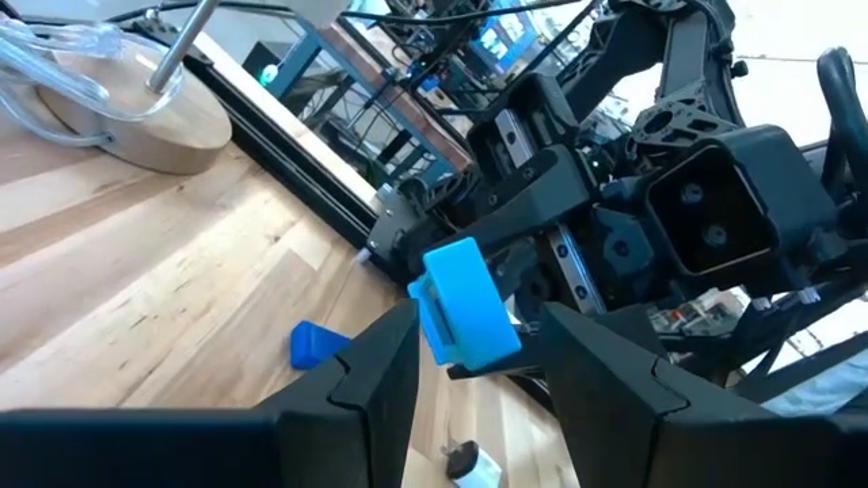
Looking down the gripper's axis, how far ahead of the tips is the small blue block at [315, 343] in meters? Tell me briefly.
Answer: About 0.193m.
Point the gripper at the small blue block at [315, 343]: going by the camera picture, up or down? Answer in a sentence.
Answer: Go down to aim at the small blue block at [315, 343].
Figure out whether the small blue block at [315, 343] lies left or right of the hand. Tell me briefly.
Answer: Looks like left.
